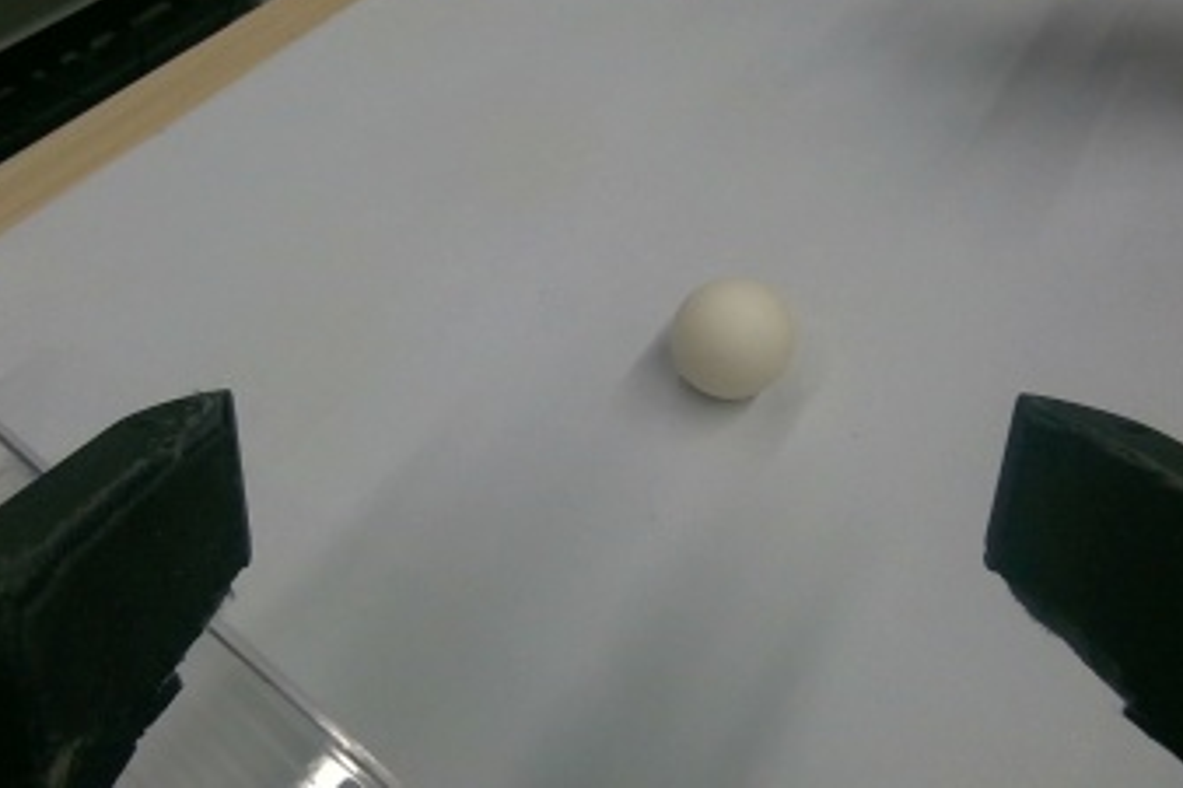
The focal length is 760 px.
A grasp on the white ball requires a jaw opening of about 4 centimeters.
